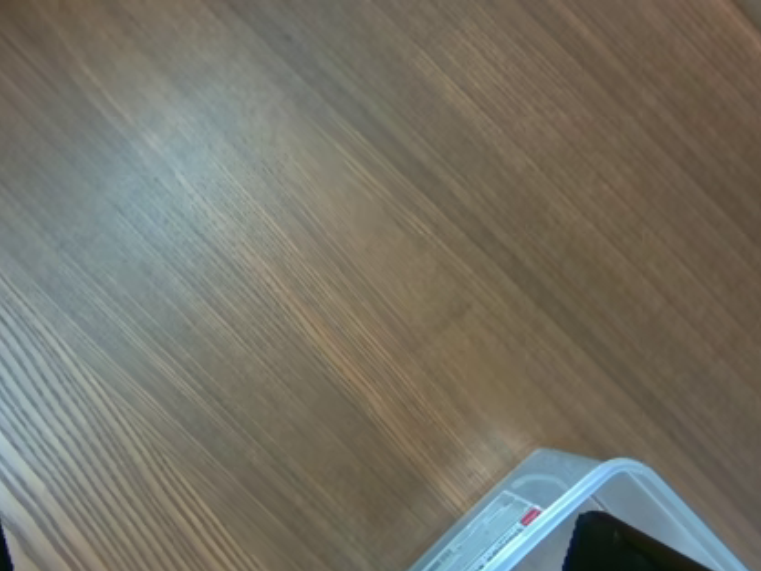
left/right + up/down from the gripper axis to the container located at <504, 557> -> Go 10.9 cm right and 16.7 cm down.
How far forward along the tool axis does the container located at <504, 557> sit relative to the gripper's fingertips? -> 15.1 cm more.
